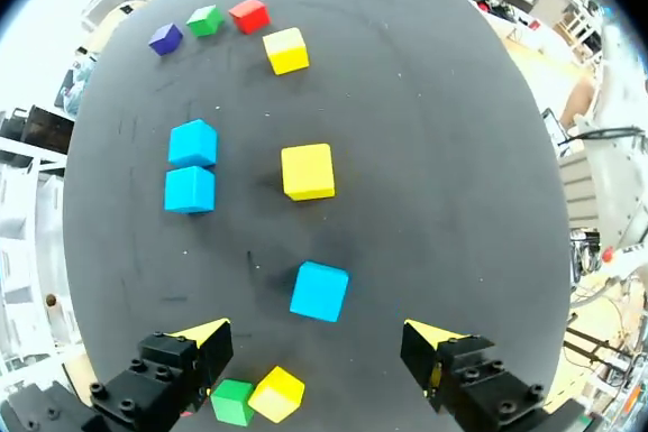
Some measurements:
the blue cube seen at (319, 294) physical width ... 3.0cm
the green cube seen at (231, 395) camera depth ... 15.4cm
distance between the yellow cube seen at (286, 52) and the green cube seen at (231, 395) ... 28.3cm
